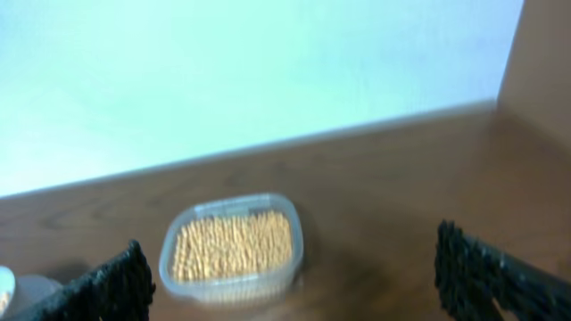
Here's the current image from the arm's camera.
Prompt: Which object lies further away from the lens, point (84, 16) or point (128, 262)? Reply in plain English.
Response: The more distant is point (84, 16).

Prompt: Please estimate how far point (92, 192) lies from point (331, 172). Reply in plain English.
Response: ~46.0 cm

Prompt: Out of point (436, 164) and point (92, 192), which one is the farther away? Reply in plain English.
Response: It would be point (92, 192).

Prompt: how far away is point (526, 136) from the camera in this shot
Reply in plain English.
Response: Roughly 50.2 cm.

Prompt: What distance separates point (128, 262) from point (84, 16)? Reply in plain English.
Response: I'd say 48.0 cm.

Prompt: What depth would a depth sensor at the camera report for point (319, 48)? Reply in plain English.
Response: Somewhere near 49.6 cm.

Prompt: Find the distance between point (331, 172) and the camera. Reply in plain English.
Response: The depth is 50.5 cm.

